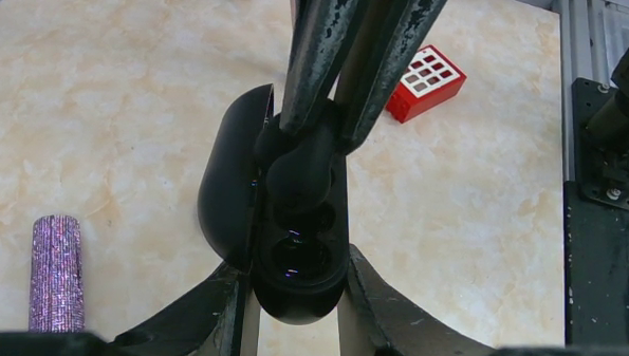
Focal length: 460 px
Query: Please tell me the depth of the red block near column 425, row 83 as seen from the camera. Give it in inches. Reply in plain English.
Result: Seen from the camera, the red block near column 425, row 83 lies at a depth of 21.2 inches.
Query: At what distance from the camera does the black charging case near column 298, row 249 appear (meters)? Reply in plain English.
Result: From where the picture was taken, the black charging case near column 298, row 249 is about 0.109 meters away.
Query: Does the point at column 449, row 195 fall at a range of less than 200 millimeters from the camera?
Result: No
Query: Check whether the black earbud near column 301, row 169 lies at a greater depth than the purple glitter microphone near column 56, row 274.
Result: No
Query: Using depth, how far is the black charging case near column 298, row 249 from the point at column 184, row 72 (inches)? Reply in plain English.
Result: In the real scene, the black charging case near column 298, row 249 and the point at column 184, row 72 are separated by 18.5 inches, point to point.
